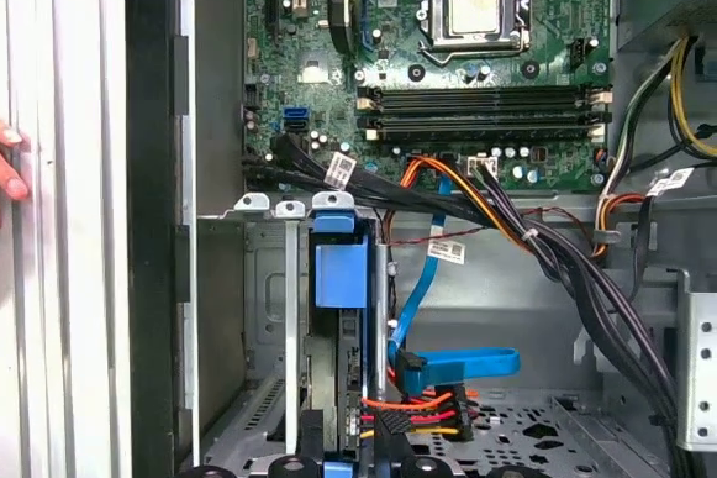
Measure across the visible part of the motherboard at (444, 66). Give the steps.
Physical span ≈ 24.5 cm
Endpoints: (246, 66), (610, 66)
Span in the image = 610 − 246 = 364 px
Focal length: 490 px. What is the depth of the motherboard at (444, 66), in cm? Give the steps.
Depth = focal length × physical span ÷ span in the image = 490 × 24.5 ÷ 364 = 33.0 cm
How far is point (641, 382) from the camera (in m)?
0.22
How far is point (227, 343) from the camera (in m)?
0.31
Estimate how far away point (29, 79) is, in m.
0.39
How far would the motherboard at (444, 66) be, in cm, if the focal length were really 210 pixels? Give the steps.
Depth = focal length × physical span ÷ span in the image = 210 × 24.5 ÷ 364 = 14.1 cm
